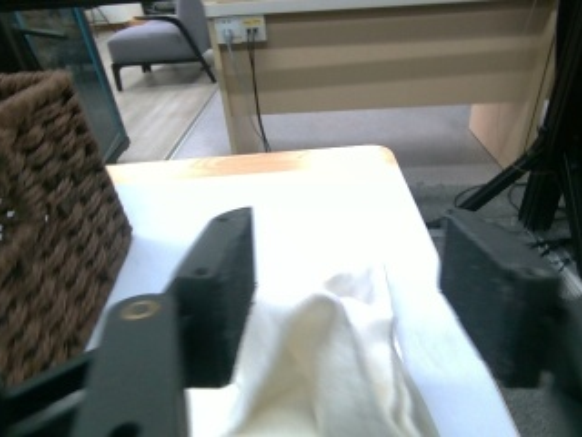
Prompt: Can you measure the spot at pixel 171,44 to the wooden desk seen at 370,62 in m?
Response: 2.28m

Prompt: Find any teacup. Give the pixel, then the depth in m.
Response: no teacup in this image

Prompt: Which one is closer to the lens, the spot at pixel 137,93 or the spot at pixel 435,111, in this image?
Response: the spot at pixel 435,111

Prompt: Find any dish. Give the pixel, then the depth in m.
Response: not visible

